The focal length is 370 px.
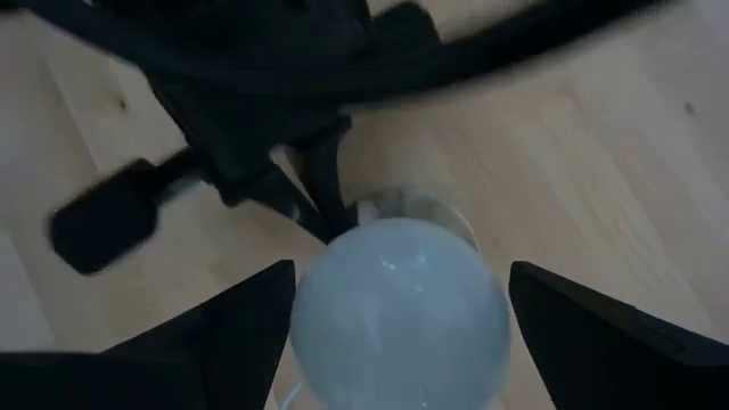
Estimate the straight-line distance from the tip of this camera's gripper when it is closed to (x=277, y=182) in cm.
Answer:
8.8

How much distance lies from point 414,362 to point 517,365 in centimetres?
16.1

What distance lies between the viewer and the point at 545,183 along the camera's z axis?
22.7 cm

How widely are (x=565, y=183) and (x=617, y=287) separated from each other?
0.069 meters

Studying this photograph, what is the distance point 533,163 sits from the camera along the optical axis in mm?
228

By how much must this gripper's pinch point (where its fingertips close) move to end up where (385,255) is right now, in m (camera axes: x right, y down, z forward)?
(-0.005, -0.005, -0.007)

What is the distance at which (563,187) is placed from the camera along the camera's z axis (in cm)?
22.6

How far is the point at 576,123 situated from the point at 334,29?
181 mm

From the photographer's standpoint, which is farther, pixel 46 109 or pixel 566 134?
pixel 46 109

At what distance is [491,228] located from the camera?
23.0 cm

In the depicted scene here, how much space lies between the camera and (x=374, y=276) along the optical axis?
0.100m

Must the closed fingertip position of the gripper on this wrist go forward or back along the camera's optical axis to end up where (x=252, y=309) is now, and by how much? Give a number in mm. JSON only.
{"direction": "back", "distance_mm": 33}

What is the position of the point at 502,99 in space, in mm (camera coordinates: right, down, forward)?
(85, -67, 231)

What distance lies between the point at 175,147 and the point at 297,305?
0.201m

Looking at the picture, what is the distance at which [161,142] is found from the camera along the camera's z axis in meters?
0.257

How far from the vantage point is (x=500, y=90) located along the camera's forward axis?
232 mm

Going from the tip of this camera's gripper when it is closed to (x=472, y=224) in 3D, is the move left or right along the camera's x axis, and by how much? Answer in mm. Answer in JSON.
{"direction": "right", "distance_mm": 55}

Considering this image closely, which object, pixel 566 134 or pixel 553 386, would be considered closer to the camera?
pixel 553 386

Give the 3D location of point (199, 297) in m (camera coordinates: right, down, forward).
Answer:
(-0.114, 0.062, 0.251)

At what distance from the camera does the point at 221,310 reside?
7.2cm

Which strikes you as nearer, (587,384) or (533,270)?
(587,384)

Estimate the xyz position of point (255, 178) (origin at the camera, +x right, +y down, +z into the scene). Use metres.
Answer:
(-0.049, -0.013, 0.165)

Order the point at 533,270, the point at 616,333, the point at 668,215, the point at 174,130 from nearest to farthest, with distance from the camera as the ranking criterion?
the point at 616,333, the point at 533,270, the point at 668,215, the point at 174,130

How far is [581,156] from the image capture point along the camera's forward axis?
225 mm

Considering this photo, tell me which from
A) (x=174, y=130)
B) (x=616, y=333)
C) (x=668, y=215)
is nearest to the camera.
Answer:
(x=616, y=333)

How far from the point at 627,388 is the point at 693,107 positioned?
0.232 meters

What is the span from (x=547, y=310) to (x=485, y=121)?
0.169 meters
